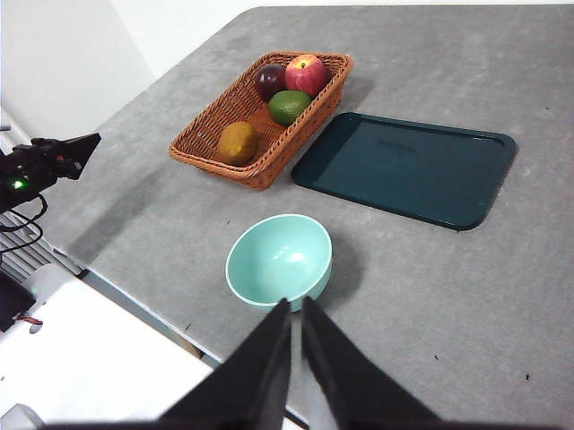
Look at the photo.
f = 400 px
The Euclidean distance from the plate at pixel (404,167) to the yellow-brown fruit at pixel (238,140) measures 24 cm.
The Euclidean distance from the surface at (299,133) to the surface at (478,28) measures 40 cm.
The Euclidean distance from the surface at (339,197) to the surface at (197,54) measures 64 cm.
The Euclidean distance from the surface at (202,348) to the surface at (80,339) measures 17 cm.
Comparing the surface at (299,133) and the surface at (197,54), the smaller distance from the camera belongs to the surface at (299,133).
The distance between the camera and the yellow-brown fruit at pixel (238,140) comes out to 60 cm.
